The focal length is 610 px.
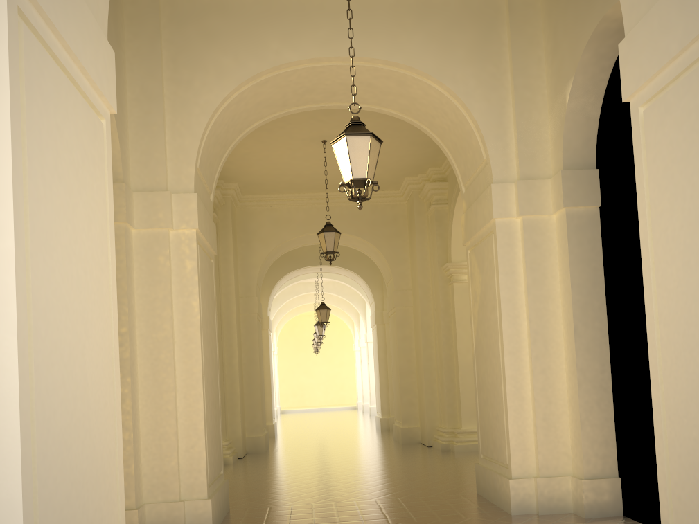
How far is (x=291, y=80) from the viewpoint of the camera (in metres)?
8.21

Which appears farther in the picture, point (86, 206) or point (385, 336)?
point (385, 336)

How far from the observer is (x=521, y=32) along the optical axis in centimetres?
794

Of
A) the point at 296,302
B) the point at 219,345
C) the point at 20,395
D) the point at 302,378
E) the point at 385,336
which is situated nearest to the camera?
the point at 20,395

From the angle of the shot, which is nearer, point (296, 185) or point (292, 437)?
point (296, 185)

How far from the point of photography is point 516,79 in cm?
782

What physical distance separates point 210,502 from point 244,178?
30.8 ft

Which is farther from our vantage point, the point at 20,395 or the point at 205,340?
the point at 205,340

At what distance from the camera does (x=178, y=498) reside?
6.56 m

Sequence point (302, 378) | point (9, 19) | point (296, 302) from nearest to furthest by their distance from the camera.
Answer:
point (9, 19)
point (296, 302)
point (302, 378)

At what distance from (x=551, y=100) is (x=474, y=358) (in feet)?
11.3

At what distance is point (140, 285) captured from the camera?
7015 millimetres

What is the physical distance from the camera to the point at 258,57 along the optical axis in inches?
305

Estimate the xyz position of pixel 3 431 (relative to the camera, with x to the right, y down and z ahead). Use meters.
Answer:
(-1.47, 0.71, 2.49)

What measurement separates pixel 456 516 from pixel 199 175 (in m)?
5.27

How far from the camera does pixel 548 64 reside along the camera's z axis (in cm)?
778

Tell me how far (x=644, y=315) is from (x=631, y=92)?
8.85ft

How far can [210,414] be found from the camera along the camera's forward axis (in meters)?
7.35

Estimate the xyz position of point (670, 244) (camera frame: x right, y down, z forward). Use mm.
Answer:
(2069, -111, 3981)

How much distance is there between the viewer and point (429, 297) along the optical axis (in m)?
15.0

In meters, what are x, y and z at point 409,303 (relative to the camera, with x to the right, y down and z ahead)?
(1.56, 1.09, 15.88)

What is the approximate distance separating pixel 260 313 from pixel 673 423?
1344cm

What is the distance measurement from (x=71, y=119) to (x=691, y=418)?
4.07 metres
